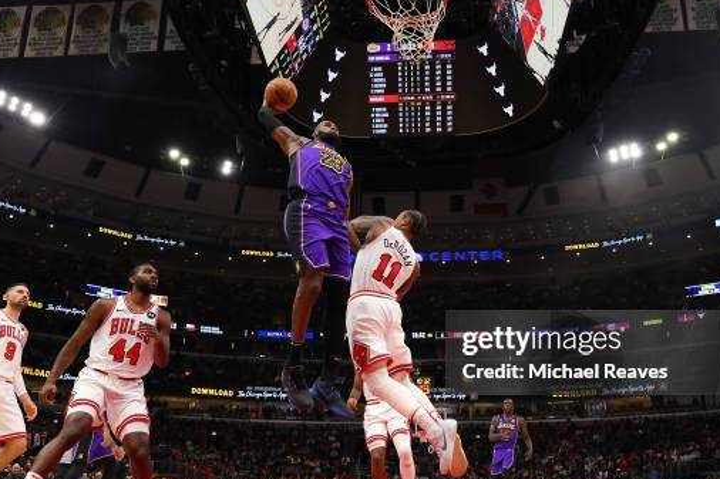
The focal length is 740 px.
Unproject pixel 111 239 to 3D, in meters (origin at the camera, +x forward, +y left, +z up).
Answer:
(36.44, 12.12, 0.00)

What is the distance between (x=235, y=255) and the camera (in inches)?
1511

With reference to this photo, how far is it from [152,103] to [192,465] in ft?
50.5

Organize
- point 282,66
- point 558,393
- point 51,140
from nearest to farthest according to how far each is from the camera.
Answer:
1. point 282,66
2. point 558,393
3. point 51,140

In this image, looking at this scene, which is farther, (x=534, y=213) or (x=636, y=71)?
(x=534, y=213)

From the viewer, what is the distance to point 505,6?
14.7 meters

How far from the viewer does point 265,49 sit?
13825mm

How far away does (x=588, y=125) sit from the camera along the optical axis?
2300cm

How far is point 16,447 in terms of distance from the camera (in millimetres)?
7442

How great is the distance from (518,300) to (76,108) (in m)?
22.9

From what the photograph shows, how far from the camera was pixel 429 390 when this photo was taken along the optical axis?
37713mm

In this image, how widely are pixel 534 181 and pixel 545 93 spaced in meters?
22.9

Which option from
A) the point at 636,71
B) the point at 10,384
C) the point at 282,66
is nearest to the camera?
the point at 10,384

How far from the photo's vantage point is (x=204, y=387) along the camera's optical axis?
3836cm

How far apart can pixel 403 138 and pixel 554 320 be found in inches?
569

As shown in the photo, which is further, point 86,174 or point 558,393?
point 86,174

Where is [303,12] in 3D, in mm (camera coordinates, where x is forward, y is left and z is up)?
(14770, 1106, 4484)

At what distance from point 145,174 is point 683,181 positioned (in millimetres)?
26294

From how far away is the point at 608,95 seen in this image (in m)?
22.3

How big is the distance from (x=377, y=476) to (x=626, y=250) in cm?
3095

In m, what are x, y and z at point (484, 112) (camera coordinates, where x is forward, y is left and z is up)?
(14.94, -2.50, 2.54)

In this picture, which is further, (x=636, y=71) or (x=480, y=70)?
(x=636, y=71)

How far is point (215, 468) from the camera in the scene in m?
33.2
